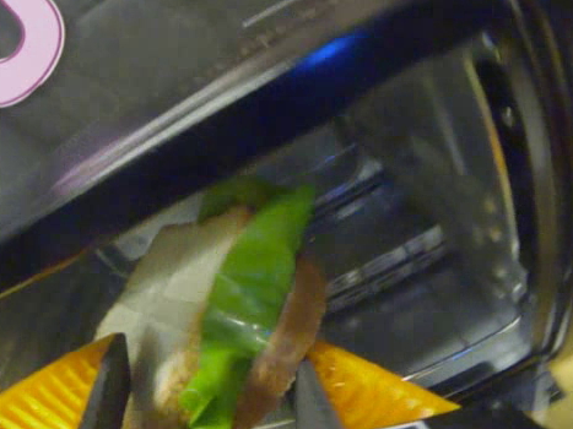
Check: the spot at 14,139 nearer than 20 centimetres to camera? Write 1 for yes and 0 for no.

0

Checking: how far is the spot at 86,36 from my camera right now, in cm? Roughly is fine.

~47 centimetres.

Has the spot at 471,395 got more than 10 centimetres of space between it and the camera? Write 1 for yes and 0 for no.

1

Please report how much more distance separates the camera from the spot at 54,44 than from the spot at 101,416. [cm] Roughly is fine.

~38 centimetres.

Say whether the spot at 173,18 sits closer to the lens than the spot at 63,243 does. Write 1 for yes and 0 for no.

0

